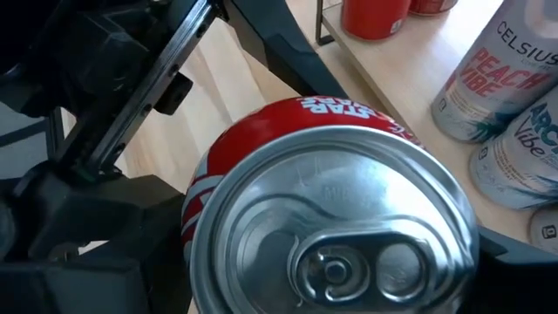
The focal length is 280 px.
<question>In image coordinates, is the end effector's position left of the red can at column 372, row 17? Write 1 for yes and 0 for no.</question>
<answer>1</answer>
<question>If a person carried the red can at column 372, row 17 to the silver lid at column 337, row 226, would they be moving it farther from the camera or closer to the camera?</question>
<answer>closer</answer>
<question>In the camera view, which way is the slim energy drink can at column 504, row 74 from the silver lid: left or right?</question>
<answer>right</answer>
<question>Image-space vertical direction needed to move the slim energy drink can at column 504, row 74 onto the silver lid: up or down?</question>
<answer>down</answer>
